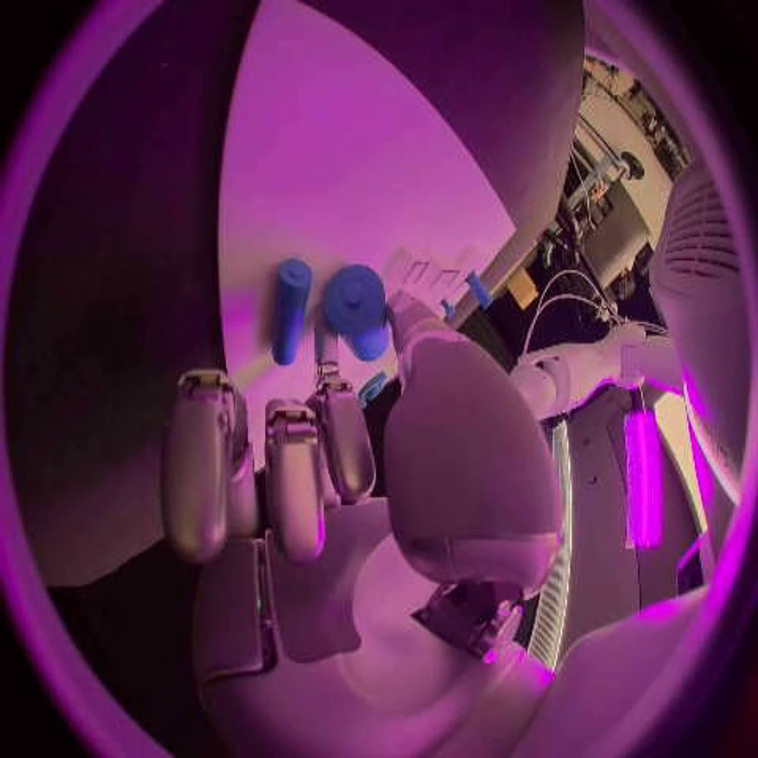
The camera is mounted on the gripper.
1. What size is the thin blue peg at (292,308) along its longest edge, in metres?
0.047 metres
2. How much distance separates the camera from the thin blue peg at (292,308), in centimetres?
8.2 centimetres
